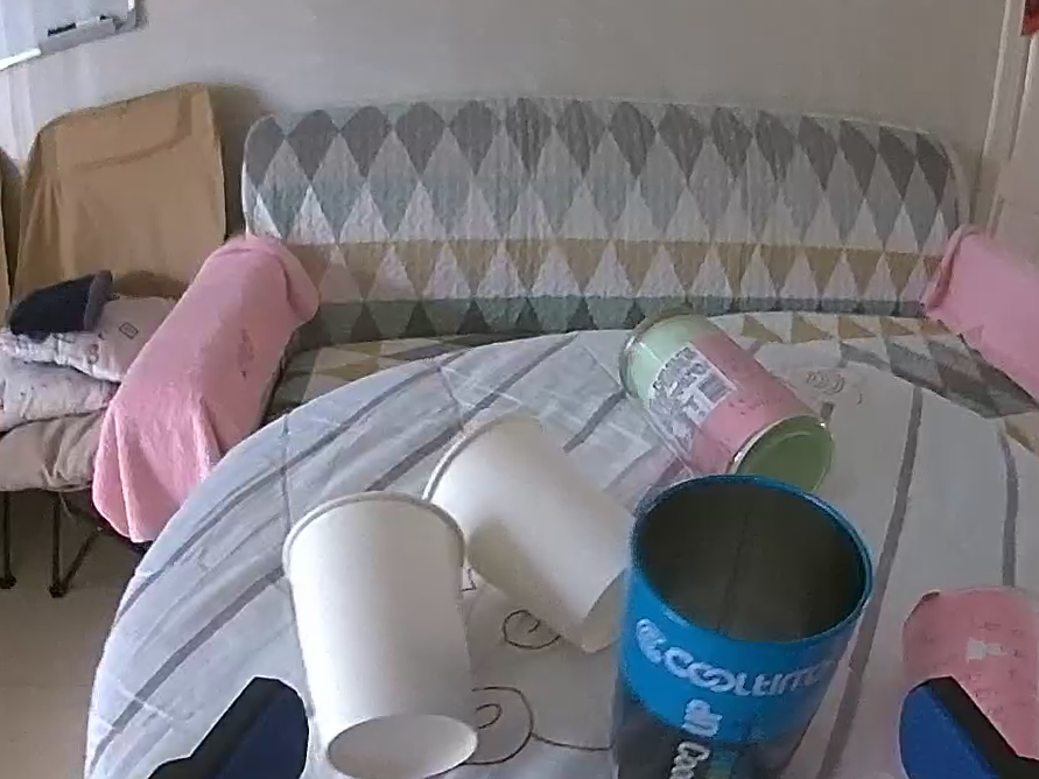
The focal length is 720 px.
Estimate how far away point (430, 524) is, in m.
0.258
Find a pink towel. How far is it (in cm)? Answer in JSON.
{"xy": [196, 390], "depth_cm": 75.9}
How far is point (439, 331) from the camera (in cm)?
131.6
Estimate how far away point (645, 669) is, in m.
0.182
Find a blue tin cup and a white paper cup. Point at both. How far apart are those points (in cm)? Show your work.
Blue tin cup: at (746, 584), depth: about 23.0 cm
White paper cup: at (371, 563), depth: about 23.7 cm
Difference across the image: about 12.6 cm
Depth difference = 23.7 - 23.0 = 0.7 cm
Distance = sqrt(difference across the image^2 + depth difference^2) = sqrt(12.6^2 + 0.7^2) = 12.6 cm
